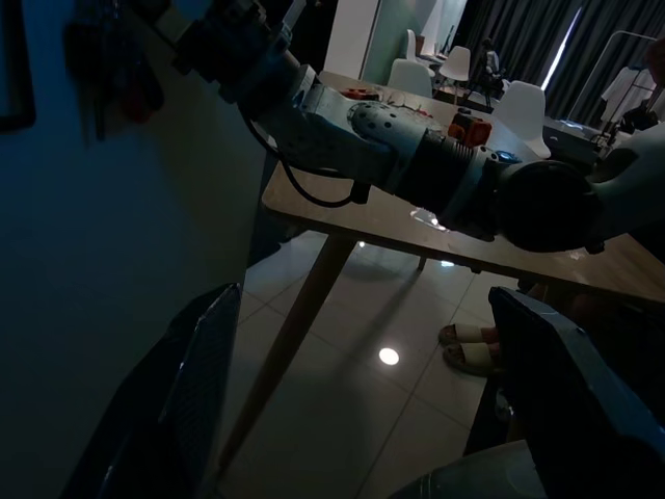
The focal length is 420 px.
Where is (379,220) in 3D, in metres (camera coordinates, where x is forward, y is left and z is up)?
(0.596, -0.066, 0.041)

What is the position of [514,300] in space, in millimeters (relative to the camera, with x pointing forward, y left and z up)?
(98, -43, -12)

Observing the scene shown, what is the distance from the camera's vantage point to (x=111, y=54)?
27.2 cm

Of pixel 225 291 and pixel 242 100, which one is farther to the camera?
pixel 242 100

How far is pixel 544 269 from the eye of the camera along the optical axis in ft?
2.085

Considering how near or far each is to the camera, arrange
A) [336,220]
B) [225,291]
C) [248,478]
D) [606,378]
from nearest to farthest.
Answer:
[606,378]
[225,291]
[336,220]
[248,478]

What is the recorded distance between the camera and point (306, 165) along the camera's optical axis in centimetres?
32.3

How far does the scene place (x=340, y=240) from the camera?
612mm

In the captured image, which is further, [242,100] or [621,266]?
[621,266]

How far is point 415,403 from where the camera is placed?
3.625 ft

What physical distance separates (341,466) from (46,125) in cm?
87.9

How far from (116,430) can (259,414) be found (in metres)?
0.795

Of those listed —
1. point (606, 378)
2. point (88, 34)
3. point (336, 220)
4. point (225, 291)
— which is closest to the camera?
point (606, 378)

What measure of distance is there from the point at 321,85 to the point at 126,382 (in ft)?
0.901

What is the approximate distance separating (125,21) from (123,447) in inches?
11.65

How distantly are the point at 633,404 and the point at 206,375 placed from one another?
7.5 cm

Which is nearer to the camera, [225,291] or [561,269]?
[225,291]

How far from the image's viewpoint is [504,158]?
305mm

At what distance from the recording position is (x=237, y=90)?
291 millimetres

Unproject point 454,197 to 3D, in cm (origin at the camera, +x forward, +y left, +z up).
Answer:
(30.5, -8.9, 3.9)

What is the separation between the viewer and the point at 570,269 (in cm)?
66.0

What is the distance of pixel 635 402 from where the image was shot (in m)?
0.067

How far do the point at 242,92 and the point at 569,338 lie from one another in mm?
271
